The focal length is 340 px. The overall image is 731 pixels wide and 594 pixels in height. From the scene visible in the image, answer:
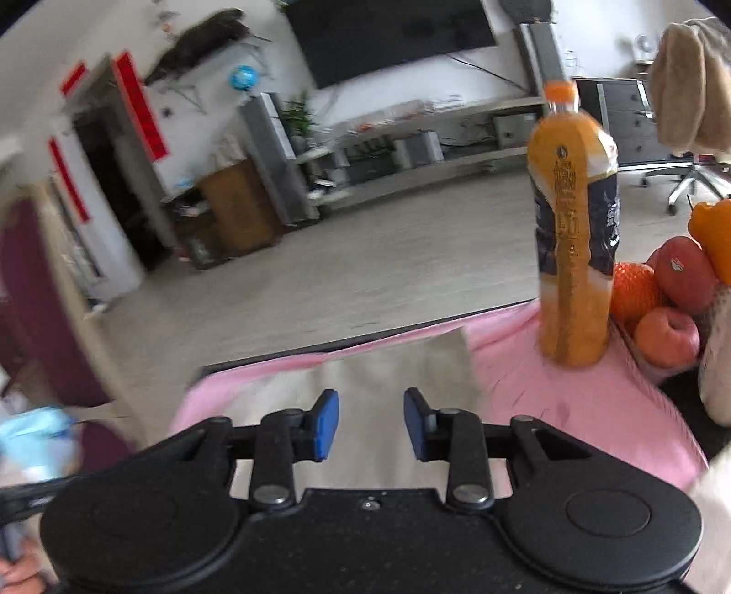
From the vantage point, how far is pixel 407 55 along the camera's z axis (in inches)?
63.72

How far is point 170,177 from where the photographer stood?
2.228m

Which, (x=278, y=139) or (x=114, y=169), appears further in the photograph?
(x=114, y=169)

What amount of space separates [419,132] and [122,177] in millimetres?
3268

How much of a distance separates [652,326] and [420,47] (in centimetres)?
208.5

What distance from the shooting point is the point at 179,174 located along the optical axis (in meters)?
2.204

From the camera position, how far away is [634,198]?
4.176 ft

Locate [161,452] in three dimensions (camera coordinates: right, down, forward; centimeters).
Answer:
(-4.7, 3.1, 6.1)

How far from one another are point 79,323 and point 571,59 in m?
2.571

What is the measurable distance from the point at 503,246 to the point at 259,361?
3.597 ft

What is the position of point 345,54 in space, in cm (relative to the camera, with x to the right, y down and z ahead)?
(-16.8, -159.6, 163.7)

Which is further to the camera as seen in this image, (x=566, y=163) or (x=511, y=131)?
(x=511, y=131)

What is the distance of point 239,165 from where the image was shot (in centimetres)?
185.6

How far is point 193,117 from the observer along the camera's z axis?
1.929 meters

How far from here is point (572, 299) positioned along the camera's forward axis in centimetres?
28.6

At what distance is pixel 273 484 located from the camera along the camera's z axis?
0.057 meters

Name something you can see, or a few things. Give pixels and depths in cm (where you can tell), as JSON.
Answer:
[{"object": "orange drink bottle", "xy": [570, 227], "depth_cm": 24.7}, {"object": "wheeled office chair", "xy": [686, 178]}]

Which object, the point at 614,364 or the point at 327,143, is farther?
the point at 327,143
